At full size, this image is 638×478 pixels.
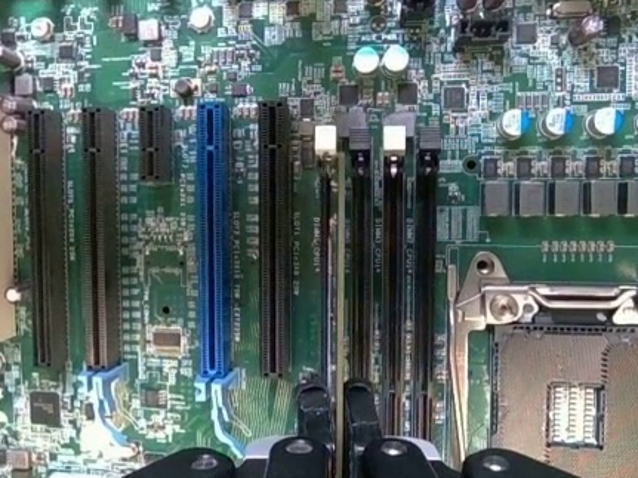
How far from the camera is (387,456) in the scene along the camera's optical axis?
11.0cm

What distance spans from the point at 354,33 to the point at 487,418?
0.132 meters

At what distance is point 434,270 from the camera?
0.189 meters

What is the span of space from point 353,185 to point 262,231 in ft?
0.108

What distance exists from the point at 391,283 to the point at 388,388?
1.37 inches

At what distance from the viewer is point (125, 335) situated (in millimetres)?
204

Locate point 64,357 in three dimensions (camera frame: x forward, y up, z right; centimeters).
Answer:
(20.3, -4.2, -9.1)

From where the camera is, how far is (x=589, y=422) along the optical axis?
0.188m

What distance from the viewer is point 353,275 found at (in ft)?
0.628

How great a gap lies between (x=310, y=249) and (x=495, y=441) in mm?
86

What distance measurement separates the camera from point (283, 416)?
0.200 meters

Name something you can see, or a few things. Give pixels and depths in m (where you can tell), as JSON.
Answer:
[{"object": "open processor socket", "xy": [576, 392], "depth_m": 0.188}, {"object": "ram", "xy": [332, 275]}, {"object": "white latch", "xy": [327, 139], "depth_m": 0.175}]

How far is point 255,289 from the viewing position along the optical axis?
198 mm

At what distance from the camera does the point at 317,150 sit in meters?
0.175

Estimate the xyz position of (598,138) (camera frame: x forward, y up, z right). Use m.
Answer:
(0.185, 0.031, 0.087)
